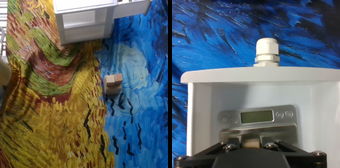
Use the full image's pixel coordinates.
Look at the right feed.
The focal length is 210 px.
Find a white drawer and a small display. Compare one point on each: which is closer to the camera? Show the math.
White drawer: pixel (264, 74), depth ≈ 20.8 cm
Small display: pixel (257, 116), depth ≈ 27.8 cm
Depths: 20.8 < 27.8
Closer to the camera: white drawer
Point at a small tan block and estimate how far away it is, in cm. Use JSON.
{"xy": [250, 142], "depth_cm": 26.7}
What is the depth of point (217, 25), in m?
0.40
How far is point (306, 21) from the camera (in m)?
0.40
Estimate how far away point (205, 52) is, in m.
0.40
